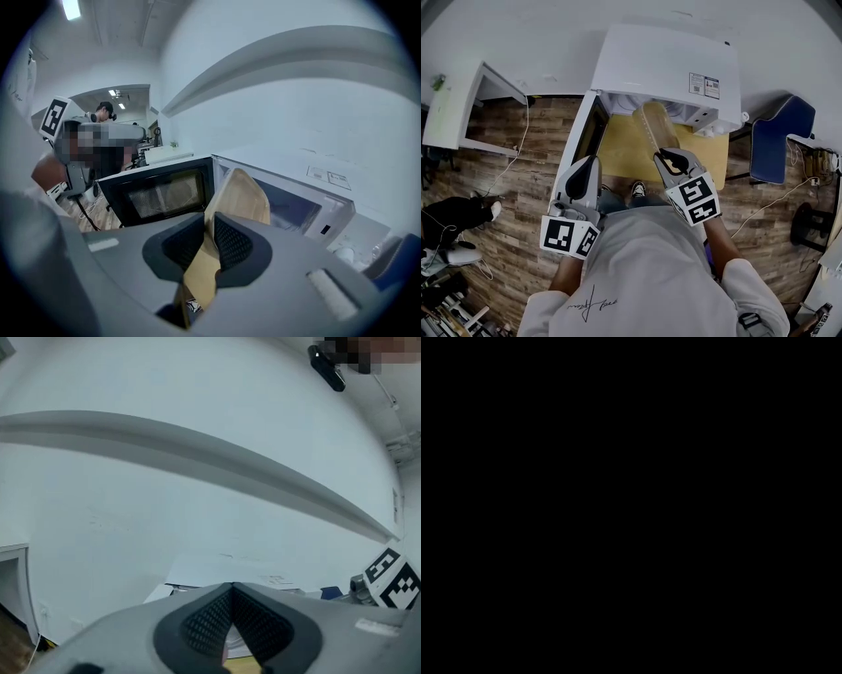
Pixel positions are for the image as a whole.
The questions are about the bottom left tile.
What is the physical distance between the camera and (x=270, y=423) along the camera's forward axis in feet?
2.115

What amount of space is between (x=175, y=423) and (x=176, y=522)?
440 millimetres

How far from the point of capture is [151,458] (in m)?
0.681

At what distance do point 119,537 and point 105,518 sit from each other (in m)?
0.121

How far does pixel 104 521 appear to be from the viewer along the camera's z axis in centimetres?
59.6

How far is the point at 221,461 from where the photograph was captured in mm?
743

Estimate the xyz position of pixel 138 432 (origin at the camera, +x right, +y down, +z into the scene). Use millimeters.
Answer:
(-381, -382, 659)

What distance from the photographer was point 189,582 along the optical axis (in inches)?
11.14

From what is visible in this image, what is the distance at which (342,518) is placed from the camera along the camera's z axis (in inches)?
34.96

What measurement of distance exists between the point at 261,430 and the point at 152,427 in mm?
519

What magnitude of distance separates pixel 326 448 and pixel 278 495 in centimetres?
48.9

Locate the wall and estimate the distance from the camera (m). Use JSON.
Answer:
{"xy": [160, 513], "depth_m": 0.651}

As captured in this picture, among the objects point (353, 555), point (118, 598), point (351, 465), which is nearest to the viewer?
point (118, 598)

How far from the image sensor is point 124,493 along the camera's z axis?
63.3 cm

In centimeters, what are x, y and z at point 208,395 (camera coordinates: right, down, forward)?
(-1.8, -54.1, 59.9)

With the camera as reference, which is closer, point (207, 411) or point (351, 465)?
point (207, 411)

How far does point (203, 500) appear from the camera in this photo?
697 mm

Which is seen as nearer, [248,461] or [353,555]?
[248,461]
